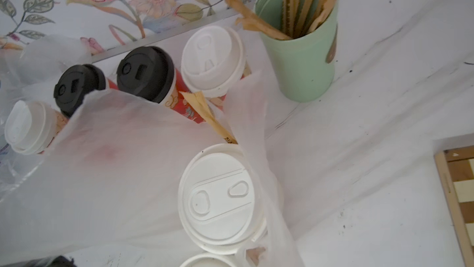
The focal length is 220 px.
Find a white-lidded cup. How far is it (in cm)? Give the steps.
Pixel: (35, 122)
Edges: (12, 149), (47, 104)
Size in pixels = sqrt((47 - 12)^2 + (149 - 104)^2) = 57 px
True size: about 9.1 cm
Depth = focal length * true size / size in pixels = 220 * 9.1 / 57 = 35.1 cm
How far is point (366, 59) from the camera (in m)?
0.39
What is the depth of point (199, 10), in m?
0.54
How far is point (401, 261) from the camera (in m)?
0.33
